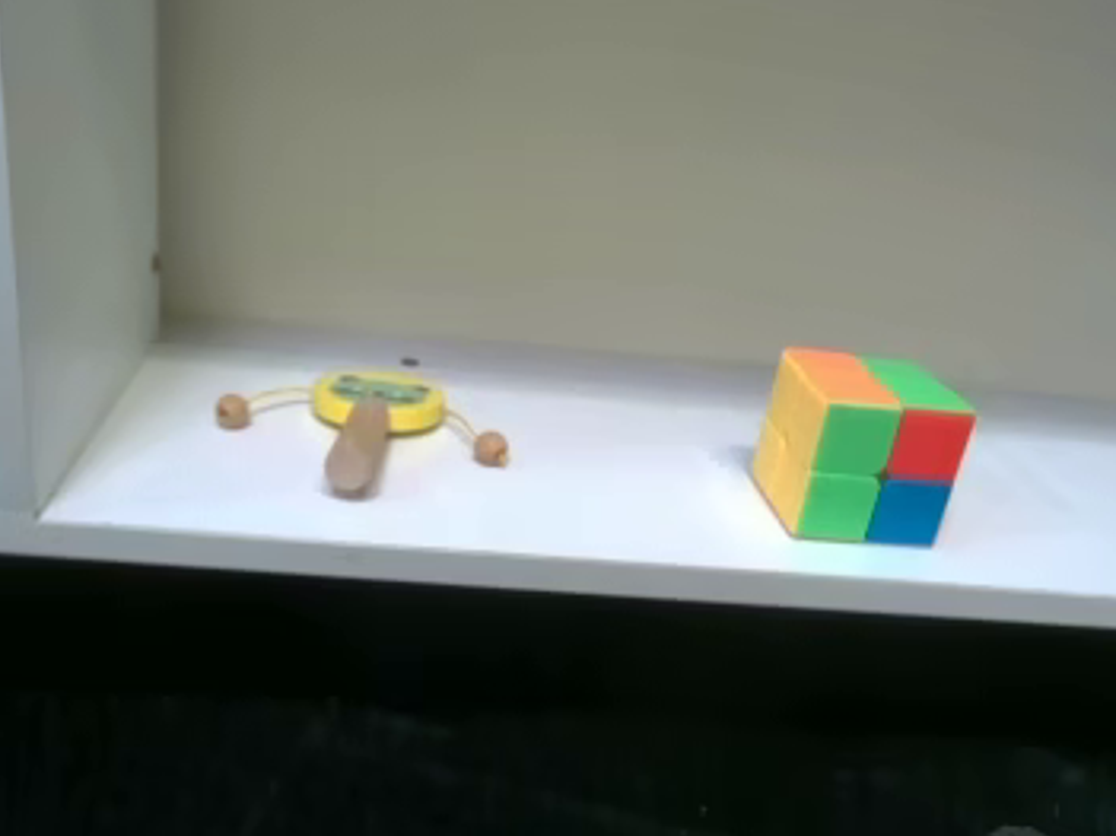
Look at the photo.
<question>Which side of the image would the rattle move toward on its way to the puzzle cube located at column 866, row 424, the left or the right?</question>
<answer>right</answer>
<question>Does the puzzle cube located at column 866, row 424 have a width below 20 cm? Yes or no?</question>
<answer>yes</answer>
